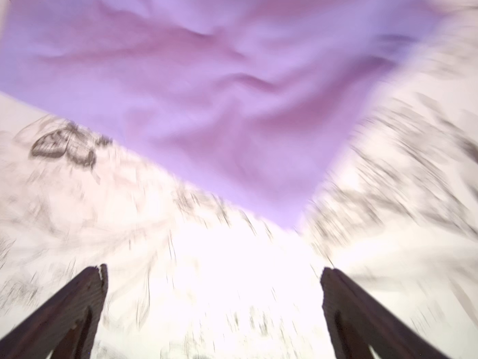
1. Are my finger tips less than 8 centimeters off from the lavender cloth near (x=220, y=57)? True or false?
false
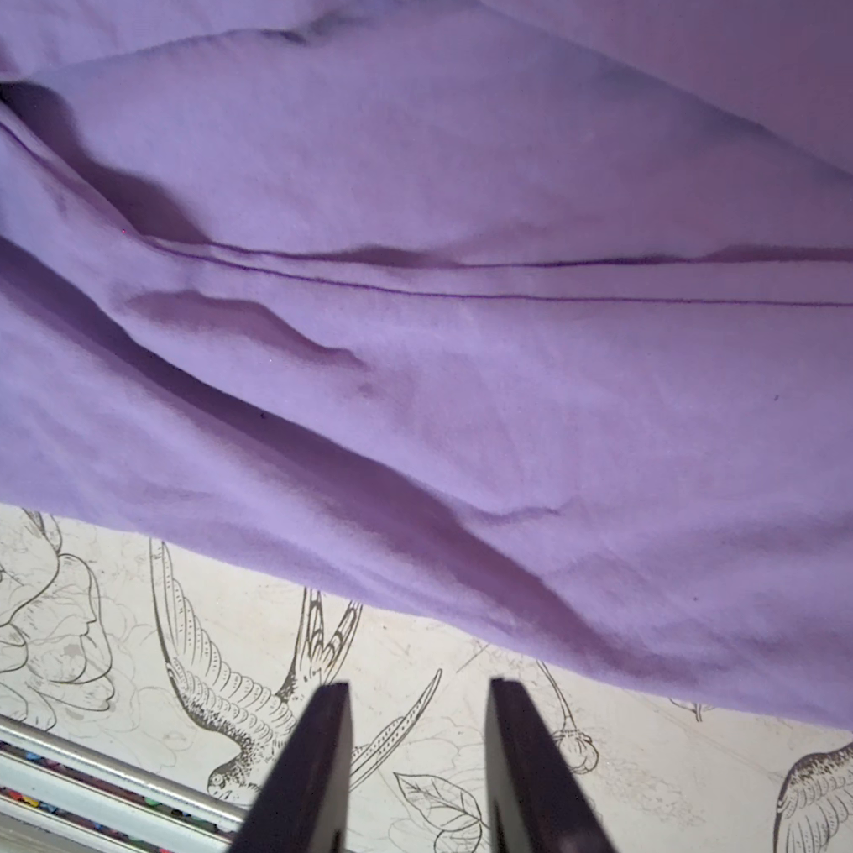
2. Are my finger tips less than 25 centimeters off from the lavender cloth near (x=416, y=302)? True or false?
true
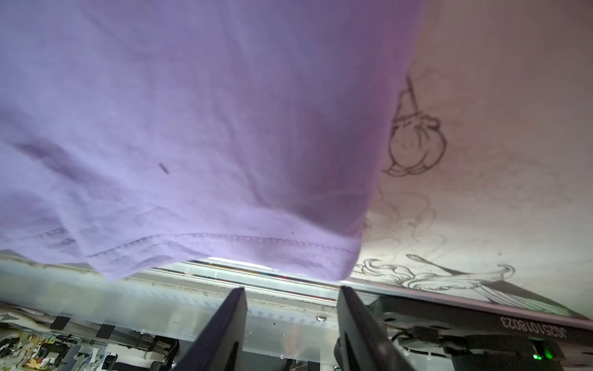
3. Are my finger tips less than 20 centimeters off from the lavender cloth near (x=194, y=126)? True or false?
true
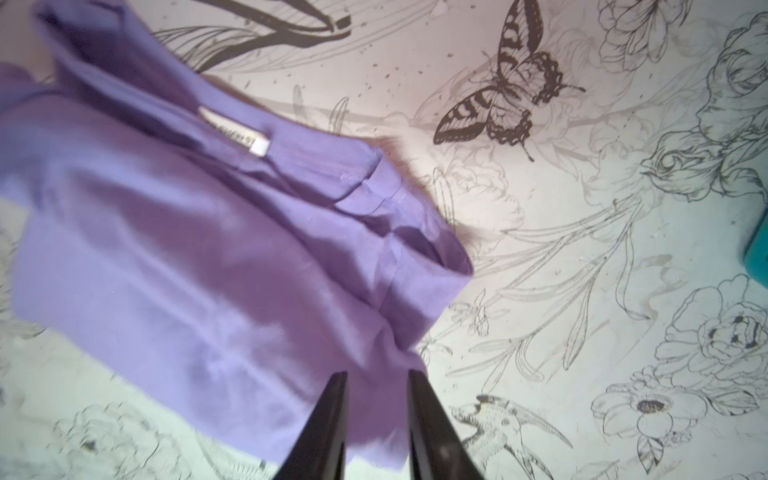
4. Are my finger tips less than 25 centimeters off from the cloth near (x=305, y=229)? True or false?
true
